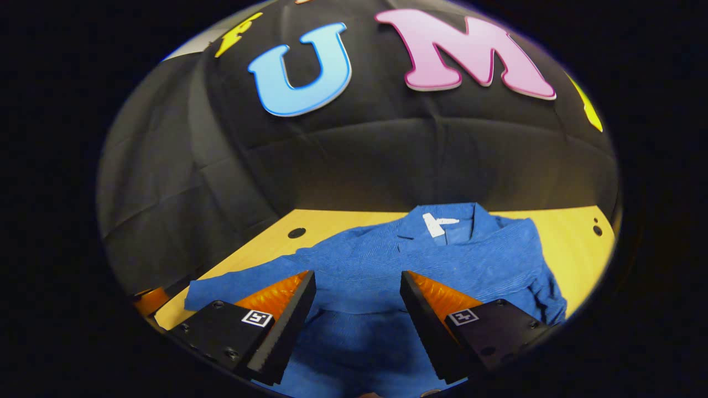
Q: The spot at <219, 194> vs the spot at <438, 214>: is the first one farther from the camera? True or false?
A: true
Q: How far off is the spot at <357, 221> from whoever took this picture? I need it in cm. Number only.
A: 45.2
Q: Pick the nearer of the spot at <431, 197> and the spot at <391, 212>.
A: spot at <431, 197>
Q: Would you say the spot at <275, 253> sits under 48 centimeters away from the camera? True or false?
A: true
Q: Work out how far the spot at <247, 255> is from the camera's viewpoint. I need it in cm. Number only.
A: 36.4
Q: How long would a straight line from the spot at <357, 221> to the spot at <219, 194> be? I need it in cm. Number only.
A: 53.8
